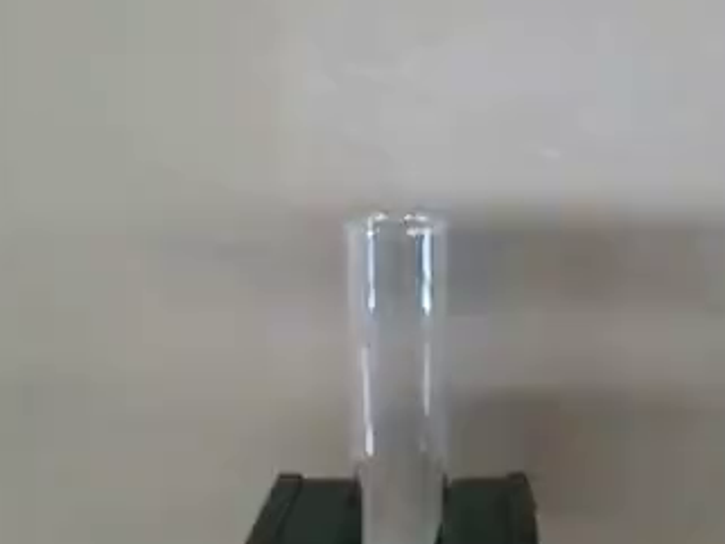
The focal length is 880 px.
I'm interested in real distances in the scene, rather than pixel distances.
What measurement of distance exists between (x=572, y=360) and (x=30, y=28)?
220 mm

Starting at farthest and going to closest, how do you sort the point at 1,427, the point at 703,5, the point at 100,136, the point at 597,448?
the point at 1,427 > the point at 100,136 > the point at 597,448 > the point at 703,5

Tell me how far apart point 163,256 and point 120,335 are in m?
0.033

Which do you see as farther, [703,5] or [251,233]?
[251,233]

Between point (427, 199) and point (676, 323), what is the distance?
93 mm

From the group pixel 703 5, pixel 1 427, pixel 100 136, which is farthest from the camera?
pixel 1 427

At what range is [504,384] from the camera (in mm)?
296

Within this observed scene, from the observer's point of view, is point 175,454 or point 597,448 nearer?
point 597,448

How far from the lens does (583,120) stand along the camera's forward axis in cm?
28.0

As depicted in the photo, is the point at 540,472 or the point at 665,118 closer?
the point at 665,118

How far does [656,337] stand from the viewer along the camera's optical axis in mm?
284

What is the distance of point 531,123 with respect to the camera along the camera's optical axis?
11.16 inches

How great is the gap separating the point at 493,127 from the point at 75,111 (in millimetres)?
147

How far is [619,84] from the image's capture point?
10.87 inches

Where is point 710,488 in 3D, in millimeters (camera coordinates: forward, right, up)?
(286, 117, -73)

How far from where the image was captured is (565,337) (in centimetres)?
29.0

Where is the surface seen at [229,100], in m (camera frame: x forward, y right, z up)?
(0.304, -0.045, 0.059)

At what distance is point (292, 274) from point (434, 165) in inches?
2.44

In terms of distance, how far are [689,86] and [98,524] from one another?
10.26 inches

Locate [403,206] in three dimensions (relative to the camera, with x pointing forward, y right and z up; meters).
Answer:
(0.296, 0.014, 0.022)

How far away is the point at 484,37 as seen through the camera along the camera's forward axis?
28.3cm

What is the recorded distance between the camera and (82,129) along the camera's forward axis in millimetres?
316

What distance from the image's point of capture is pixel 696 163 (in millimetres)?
274
